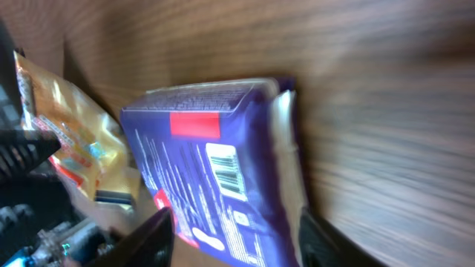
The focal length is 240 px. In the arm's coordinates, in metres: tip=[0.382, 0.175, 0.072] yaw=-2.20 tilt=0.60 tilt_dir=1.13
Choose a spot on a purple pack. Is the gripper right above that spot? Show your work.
Purple pack: pixel (208, 130)
Going straight down, the gripper lands at: (269, 179)
Offset right in the image ≈ -0.032 m
Offset up in the image ≈ 0.019 m
Image right, in the arm's axes = (cos(yaw), sin(yaw)) = (cos(-2.20), sin(-2.20)) = (-0.589, -0.808)
Image up, in the arm's axes = (-sin(yaw), cos(yaw)) = (0.808, -0.589)
Move = offset right × image right + offset up × image up = -0.032 × (-0.589, -0.808) + 0.019 × (0.808, -0.589) = (0.034, 0.015) m
Target = tip + move = (0.382, 0.175) + (0.034, 0.015) = (0.416, 0.190) m
Length of the move = √(0.034² + 0.015²) = 0.037 m
Lined up (within 0.02 m)? 0.037 ≥ 0.02, so no
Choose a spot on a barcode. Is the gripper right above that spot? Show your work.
Barcode: pixel (221, 154)
Going straight down, the gripper lands at: (269, 179)
Offset right in the image ≈ -0.024 m
Offset up in the image ≈ 0.008 m
Image right, in the arm's axes = (cos(yaw), sin(yaw)) = (cos(-2.20), sin(-2.20)) = (-0.589, -0.808)
Image up, in the arm's axes = (-sin(yaw), cos(yaw)) = (0.808, -0.589)
Move = offset right × image right + offset up × image up = -0.024 × (-0.589, -0.808) + 0.008 × (0.808, -0.589) = (0.021, 0.015) m
Target = tip + move = (0.382, 0.175) + (0.021, 0.015) = (0.403, 0.190) m
Length of the move = √(0.021² + 0.015²) = 0.026 m
Lined up (within 0.02 m)? 0.026 ≥ 0.02, so no
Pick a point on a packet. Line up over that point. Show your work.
Packet: pixel (90, 159)
Going straight down, the gripper lands at: (269, 179)
Offset right in the image ≈ -0.242 m
Offset up in the image ≈ -0.099 m (measured parallel to the ground, though from here the point appears above the landing spot)
Image right, in the arm's axes = (cos(yaw), sin(yaw)) = (cos(-2.20), sin(-2.20)) = (-0.589, -0.808)
Image up, in the arm's axes = (-sin(yaw), cos(yaw)) = (0.808, -0.589)
Move = offset right × image right + offset up × image up = -0.242 × (-0.589, -0.808) + (-0.099) × (0.808, -0.589) = (0.063, 0.254) m
Target = tip + move = (0.382, 0.175) + (0.063, 0.254) = (0.445, 0.429) m
Length of the move = √(0.063² + 0.254²) = 0.262 m
Already lined up (within 0.02 m)? 0.262 ≥ 0.02, so no
